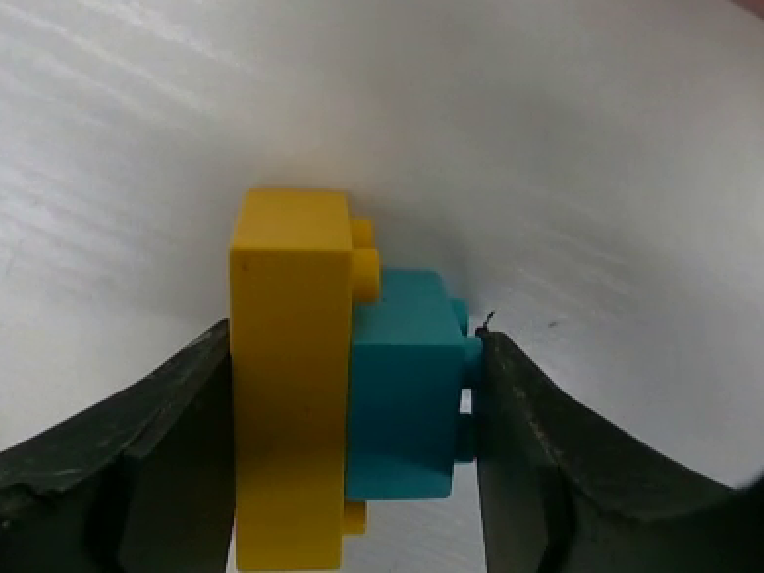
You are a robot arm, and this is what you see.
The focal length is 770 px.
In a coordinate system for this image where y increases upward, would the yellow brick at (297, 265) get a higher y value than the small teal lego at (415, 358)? Yes
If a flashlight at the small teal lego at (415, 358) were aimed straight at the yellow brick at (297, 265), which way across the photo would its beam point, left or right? Left
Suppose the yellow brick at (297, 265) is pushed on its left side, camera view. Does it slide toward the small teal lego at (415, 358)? Yes
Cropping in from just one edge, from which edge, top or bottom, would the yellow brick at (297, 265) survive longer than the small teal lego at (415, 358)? Bottom
